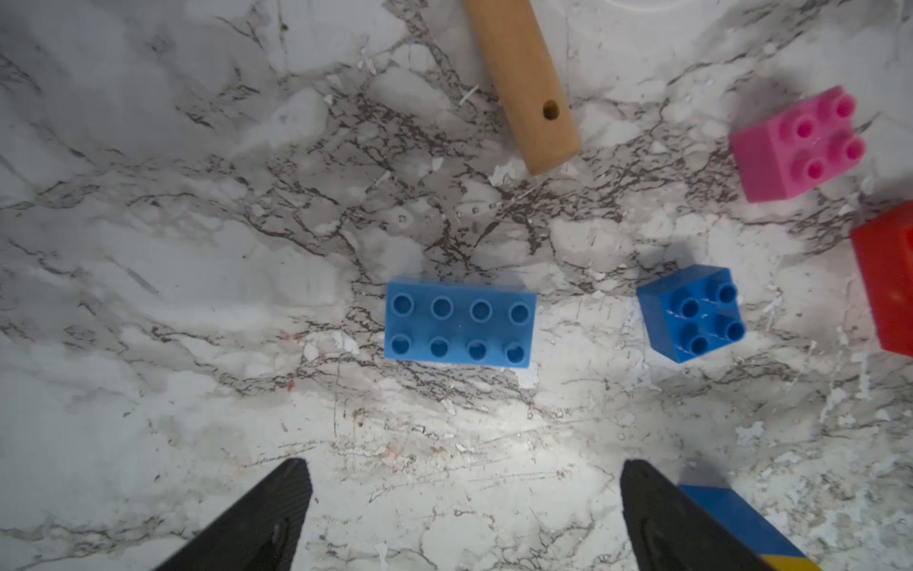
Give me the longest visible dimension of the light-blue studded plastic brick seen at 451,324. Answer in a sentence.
The physical length of the light-blue studded plastic brick seen at 451,324 comes to roughly 6 cm.
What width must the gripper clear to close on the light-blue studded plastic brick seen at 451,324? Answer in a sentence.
The breadth of the light-blue studded plastic brick seen at 451,324 is about 3 cm.
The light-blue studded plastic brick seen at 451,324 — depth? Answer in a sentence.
The light-blue studded plastic brick seen at 451,324 sits 14 cm from the camera.
